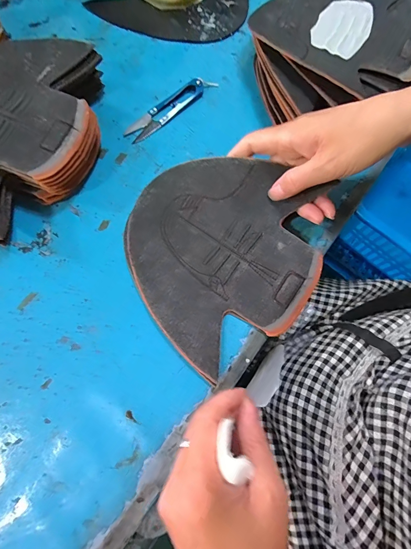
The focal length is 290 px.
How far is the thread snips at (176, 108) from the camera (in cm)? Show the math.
Edges: (132, 142), (213, 83)
Actual span ≈ 11.3 cm
Span in pixels = √((213 - 132)² + (142 - 83)²) = 100 px
Depth = focal length × actual span / span in pixels = 290 × 11.3 / 100 = 32.8 cm
